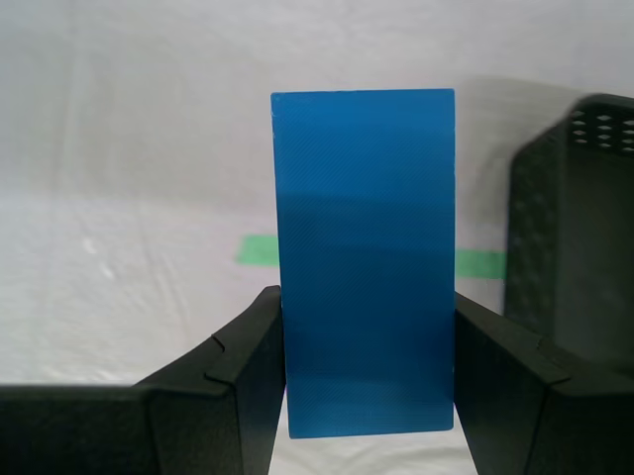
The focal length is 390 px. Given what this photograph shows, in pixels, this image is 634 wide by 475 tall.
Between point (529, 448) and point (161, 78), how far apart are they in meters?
0.267

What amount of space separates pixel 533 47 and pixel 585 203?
4.72 inches

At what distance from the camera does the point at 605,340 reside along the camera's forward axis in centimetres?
26.6

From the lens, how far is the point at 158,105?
0.244m

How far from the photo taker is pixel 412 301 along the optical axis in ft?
0.292

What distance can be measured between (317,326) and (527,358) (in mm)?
43

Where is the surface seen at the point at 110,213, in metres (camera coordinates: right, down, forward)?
(-0.130, -0.017, 0.234)

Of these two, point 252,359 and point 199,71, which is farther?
point 199,71

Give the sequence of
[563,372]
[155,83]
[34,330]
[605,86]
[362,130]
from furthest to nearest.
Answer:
1. [605,86]
2. [155,83]
3. [34,330]
4. [362,130]
5. [563,372]

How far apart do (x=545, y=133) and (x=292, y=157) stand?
0.691 feet

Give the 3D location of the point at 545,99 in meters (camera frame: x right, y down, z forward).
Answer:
(0.160, -0.103, 0.280)

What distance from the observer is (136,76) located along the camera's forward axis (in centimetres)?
24.4

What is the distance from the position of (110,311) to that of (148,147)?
0.102 metres

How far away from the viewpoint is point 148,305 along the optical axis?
0.758 feet

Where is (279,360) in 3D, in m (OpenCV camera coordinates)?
(-0.010, 0.026, 0.086)

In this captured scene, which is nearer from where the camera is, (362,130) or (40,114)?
(362,130)

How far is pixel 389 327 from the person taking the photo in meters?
0.090

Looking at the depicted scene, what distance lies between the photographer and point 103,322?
22.7 cm

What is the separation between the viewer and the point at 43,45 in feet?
0.784

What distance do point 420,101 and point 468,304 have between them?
0.048 meters

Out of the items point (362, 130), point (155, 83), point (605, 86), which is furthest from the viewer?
point (605, 86)

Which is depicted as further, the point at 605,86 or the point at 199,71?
the point at 605,86

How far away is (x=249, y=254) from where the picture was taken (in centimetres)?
24.2
